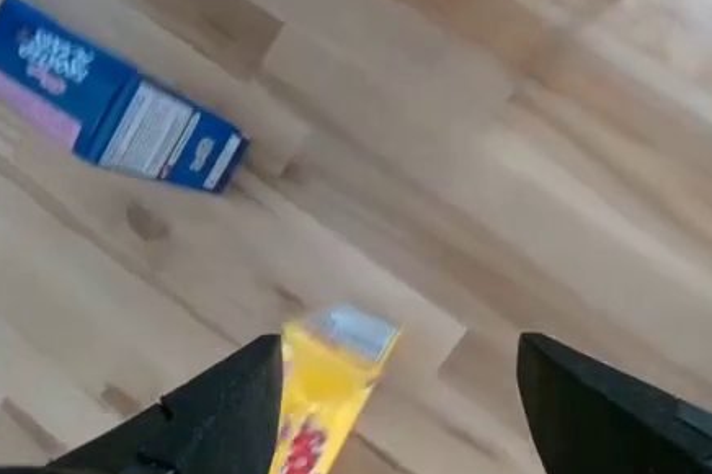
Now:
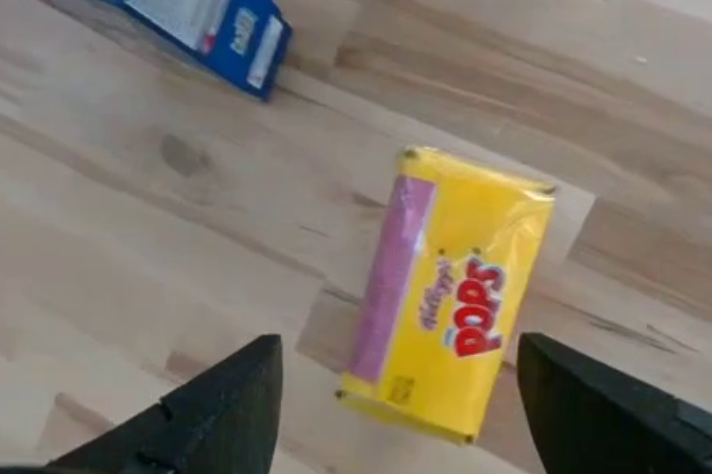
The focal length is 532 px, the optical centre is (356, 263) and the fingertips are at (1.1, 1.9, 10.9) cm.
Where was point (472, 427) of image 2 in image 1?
out of view
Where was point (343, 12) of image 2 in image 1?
[296, 133]
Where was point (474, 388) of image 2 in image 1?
out of view
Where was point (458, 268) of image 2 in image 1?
[296, 425]
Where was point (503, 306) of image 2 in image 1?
[323, 456]
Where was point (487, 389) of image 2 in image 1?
out of view
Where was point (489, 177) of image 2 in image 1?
[333, 359]
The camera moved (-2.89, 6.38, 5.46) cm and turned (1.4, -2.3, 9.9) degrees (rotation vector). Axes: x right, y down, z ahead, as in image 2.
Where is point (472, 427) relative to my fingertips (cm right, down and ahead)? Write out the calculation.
In image 1: out of view, so can't triangulate
Depth by eye ≈ 13.8 cm
Right of the camera = (x − centre x) × depth / focal length = (472 − 356) × 13.8 / 532 = 3.0 cm
Down from the camera = (y − centre y) × depth / focal length = (427 − 263) × 13.8 / 532 = 4.3 cm
Offset = (right, down, depth) − fingertips = (3.0, 4.3, 13.8) − (1.1, 1.9, 10.9) = (1.9, 2.4, 2.9) cm
Between the fingers? no
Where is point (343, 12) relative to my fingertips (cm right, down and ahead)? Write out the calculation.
In image 1: (296, 133)
Lens distortion: small
With the camera's turn undone = (296, 133) rotated by (-1.4, 2.3, -9.9) degrees = (298, 157)
Disparity in y = 157 − 12 = 145 px
Pixels from centre = 157 − 263 = -106 px
Depth = (focal length × move down − pixels from centre × move ahead) / disparity = (532 × 6.38 − (-106) × 5.46) / 145 = (3394.16 − (-578.76)) / 145 = 3972.92 / 145 = 27.4 cm
Right of the camera = (x − centre x) × depth / focal length = (343 − 356) × 27.4 / 532 = -0.7 cm
Down from the camera = (y − centre y) × depth / focal length = (12 − 263) × 27.4 / 532 = -12.9 cm
Offset = (right, down, depth) − fingertips = (-0.7, -12.9, 27.4) − (1.1, 1.9, 10.9) = (-1.8, -14.8, 16.5) cm
Between the fingers? no
